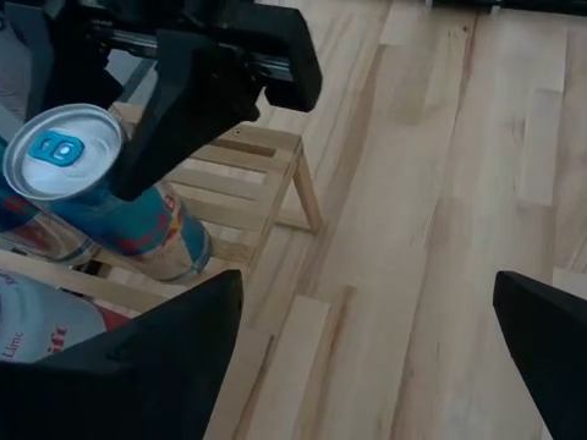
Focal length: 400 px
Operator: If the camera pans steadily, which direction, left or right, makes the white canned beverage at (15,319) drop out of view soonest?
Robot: right
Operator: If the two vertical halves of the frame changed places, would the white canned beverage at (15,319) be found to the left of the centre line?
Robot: no
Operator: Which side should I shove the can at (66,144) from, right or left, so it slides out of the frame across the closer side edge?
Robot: right
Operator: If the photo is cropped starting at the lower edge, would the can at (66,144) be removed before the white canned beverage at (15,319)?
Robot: no
